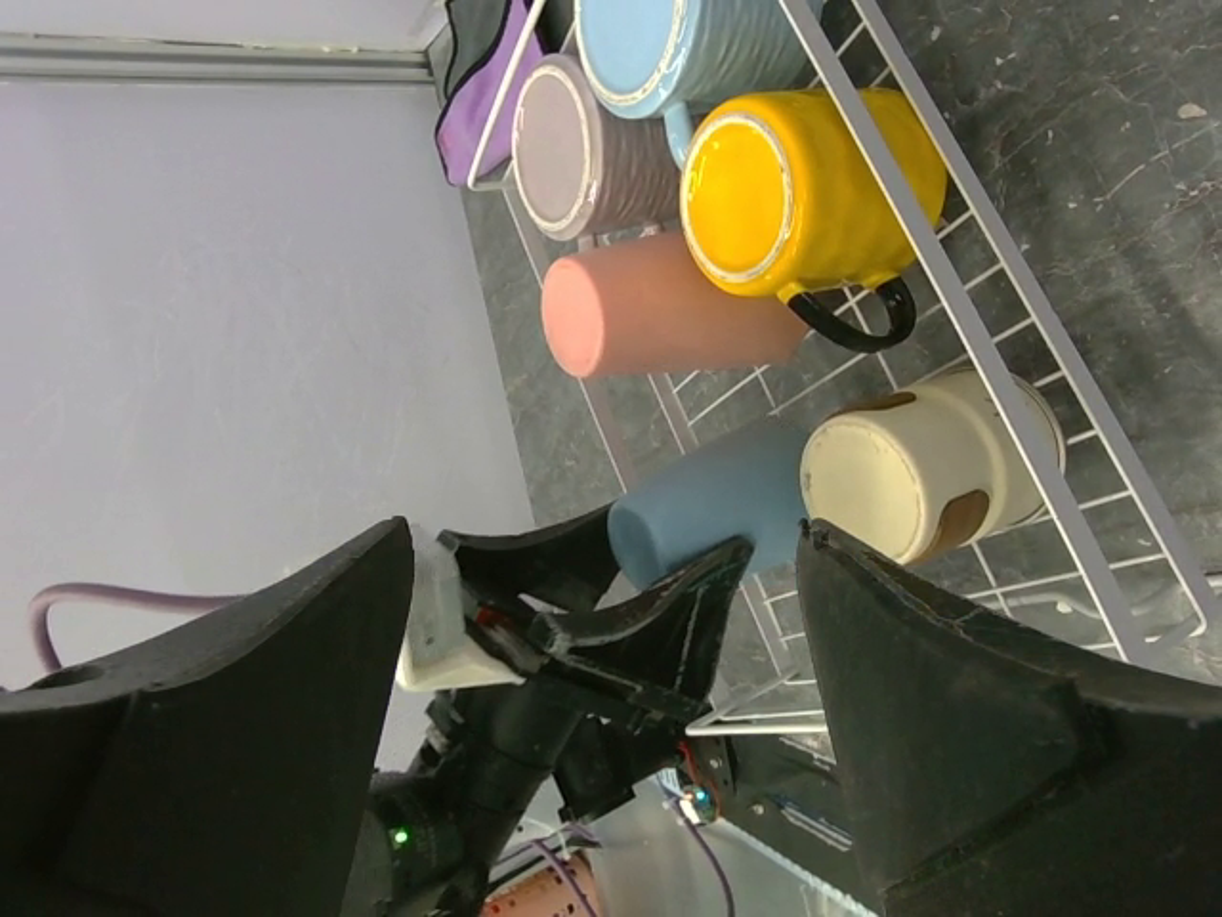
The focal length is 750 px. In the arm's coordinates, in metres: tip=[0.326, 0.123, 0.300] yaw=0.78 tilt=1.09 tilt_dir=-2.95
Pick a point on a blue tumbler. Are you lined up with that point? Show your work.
Blue tumbler: pixel (732, 488)
Spot straight below the gripper: (1218, 363)
Gap right in the picture ≈ -0.133 m
Gap up in the picture ≈ -0.071 m
Picture right, in the arm's axes = (cos(yaw), sin(yaw)) = (cos(0.78), sin(0.78)) = (0.711, 0.703)
Picture up, in the arm's axes = (-sin(yaw), cos(yaw)) = (-0.703, 0.711)
Move = gap right * picture right + gap up * picture up = -0.133 * (0.711, 0.703) + (-0.071) * (-0.703, 0.711) = (-0.045, -0.144) m
New position = tip + move = (0.326, 0.123) + (-0.045, -0.144) = (0.281, -0.021) m
Length of the move = sqrt((-0.045)^2 + (-0.144)^2) = 0.151 m
Lined up (within 0.02 m)? 0.151 >= 0.02, so no
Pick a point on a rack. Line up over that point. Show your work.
Rack: pixel (1100, 572)
Spot straight below the gripper: (1218, 363)
Gap right in the picture ≈ 0.017 m, ignoring height (the point only appears left of the landing spot because of the viewpoint)
Gap up in the picture ≈ -0.056 m
Picture right, in the arm's axes = (cos(yaw), sin(yaw)) = (cos(0.78), sin(0.78)) = (0.711, 0.703)
Picture up, in the arm's axes = (-sin(yaw), cos(yaw)) = (-0.703, 0.711)
Move = gap right * picture right + gap up * picture up = 0.017 * (0.711, 0.703) + (-0.056) * (-0.703, 0.711) = (0.051, -0.028) m
New position = tip + move = (0.326, 0.123) + (0.051, -0.028) = (0.377, 0.095) m
Length of the move = sqrt(0.051^2 + (-0.028)^2) = 0.058 m
Lined up before moving (within 0.02 m)? 0.058 >= 0.02, so no
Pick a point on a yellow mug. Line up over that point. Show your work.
Yellow mug: pixel (787, 211)
Spot straight below the gripper: (1218, 363)
Gap right in the picture ≈ -0.110 m
Gap up in the picture ≈ 0.055 m
Picture right, in the arm's axes = (cos(yaw), sin(yaw)) = (cos(0.78), sin(0.78)) = (0.711, 0.703)
Picture up, in the arm's axes = (-sin(yaw), cos(yaw)) = (-0.703, 0.711)
Move = gap right * picture right + gap up * picture up = -0.110 * (0.711, 0.703) + 0.055 * (-0.703, 0.711) = (-0.117, -0.038) m
New position = tip + move = (0.326, 0.123) + (-0.117, -0.038) = (0.209, 0.085) m
Length of the move = sqrt((-0.117)^2 + (-0.038)^2) = 0.123 m
Lined up before moving (within 0.02 m)? 0.123 >= 0.02, so no
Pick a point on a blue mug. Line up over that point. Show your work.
Blue mug: pixel (655, 56)
Spot straight below the gripper: (1218, 363)
Gap right in the picture ≈ -0.197 m
Gap up in the picture ≈ 0.119 m
Picture right, in the arm's axes = (cos(yaw), sin(yaw)) = (cos(0.78), sin(0.78)) = (0.711, 0.703)
Picture up, in the arm's axes = (-sin(yaw), cos(yaw)) = (-0.703, 0.711)
Move = gap right * picture right + gap up * picture up = -0.197 * (0.711, 0.703) + 0.119 * (-0.703, 0.711) = (-0.224, -0.054) m
New position = tip + move = (0.326, 0.123) + (-0.224, -0.054) = (0.102, 0.069) m
Length of the move = sqrt((-0.224)^2 + (-0.054)^2) = 0.230 m
Lined up before moving (within 0.02 m)? 0.230 >= 0.02, so no
